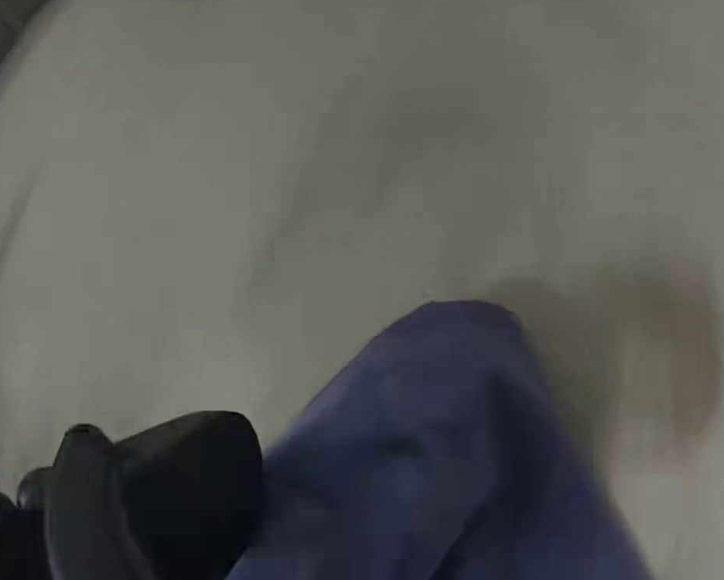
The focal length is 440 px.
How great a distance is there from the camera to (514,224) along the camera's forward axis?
0.410 feet

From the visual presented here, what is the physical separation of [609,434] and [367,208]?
4.04 inches

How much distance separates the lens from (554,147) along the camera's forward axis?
126 millimetres

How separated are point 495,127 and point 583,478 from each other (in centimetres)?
11.3

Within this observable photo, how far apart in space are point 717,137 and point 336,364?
0.145 m

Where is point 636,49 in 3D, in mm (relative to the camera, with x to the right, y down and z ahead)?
(97, -88, 121)

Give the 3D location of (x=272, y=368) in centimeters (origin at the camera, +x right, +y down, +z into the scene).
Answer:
(-3.0, 2.6, 14.6)

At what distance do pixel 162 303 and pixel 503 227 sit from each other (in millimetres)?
137

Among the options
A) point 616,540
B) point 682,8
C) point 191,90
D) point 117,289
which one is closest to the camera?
point 616,540

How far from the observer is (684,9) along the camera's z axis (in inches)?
4.56

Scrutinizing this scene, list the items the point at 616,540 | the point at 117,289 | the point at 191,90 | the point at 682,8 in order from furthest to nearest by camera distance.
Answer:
the point at 191,90, the point at 117,289, the point at 682,8, the point at 616,540

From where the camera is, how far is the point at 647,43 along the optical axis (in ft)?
0.392

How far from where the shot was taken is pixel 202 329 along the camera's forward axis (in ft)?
0.535

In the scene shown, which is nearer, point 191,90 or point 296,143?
point 296,143

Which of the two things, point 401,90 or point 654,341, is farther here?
point 401,90

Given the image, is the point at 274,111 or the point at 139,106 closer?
the point at 274,111

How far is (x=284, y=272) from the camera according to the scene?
0.505 ft

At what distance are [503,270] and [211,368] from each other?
10.8cm

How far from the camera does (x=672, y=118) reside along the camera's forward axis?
0.362 ft

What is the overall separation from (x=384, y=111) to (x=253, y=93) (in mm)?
72

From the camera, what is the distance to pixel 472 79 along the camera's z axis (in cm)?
14.5

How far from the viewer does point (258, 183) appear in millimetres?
170

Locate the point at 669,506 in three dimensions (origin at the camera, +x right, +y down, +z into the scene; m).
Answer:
(0.075, 0.063, 0.089)
